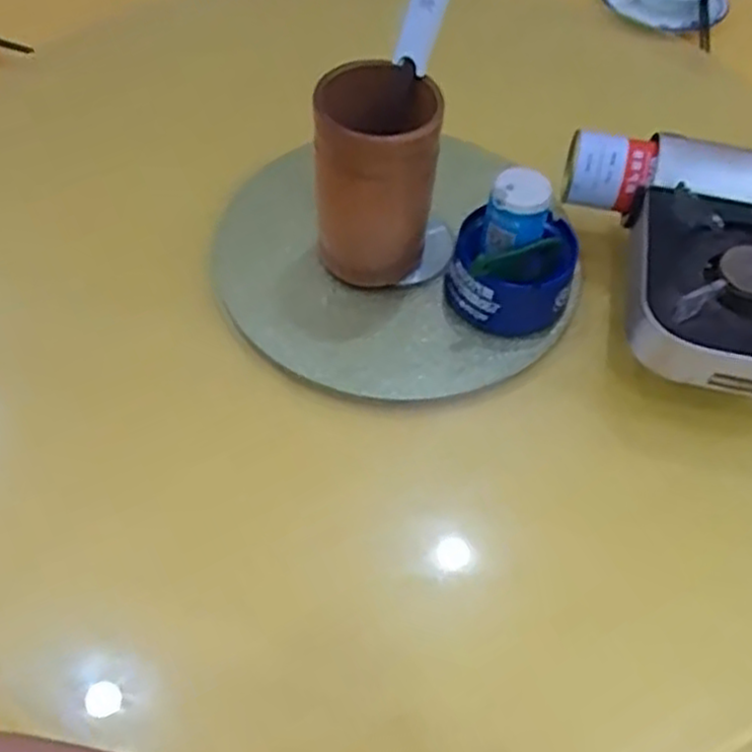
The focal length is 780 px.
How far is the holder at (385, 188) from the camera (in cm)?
64.6
